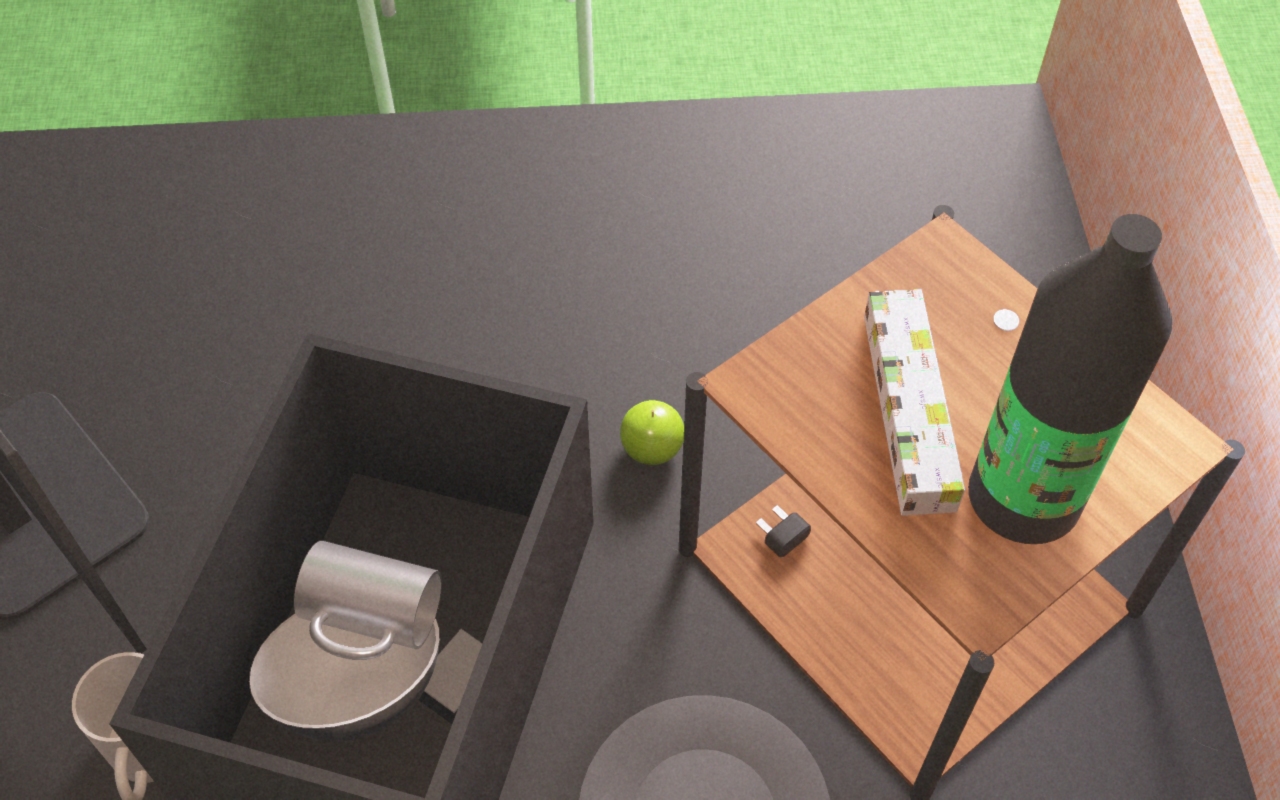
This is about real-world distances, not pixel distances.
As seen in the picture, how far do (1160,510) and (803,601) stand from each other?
37.8cm

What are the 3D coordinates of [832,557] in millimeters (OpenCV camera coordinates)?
(186, 152, 1437)

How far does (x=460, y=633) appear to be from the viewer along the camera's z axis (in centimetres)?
135.2

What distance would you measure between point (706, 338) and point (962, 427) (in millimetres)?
455

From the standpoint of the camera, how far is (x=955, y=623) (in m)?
1.09

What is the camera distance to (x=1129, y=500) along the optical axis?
114.8 centimetres

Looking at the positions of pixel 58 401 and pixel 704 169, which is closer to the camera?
pixel 58 401

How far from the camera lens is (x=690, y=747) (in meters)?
1.33

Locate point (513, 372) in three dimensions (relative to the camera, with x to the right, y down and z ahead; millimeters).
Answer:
(-133, -29, 1567)

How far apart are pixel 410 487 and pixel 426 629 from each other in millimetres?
219

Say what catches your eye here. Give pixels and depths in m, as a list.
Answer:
- bottle (1072, 386): 0.959 m
- charger (785, 532): 1.426 m

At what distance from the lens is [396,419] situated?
4.531ft

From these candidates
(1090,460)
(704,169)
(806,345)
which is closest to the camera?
(1090,460)

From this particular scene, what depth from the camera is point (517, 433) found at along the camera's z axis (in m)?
1.34

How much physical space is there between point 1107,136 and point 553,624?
0.79 meters

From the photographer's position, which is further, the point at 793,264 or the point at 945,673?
the point at 793,264

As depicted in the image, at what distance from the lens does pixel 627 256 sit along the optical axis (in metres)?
1.66

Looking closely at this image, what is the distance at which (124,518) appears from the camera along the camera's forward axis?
1.46 m
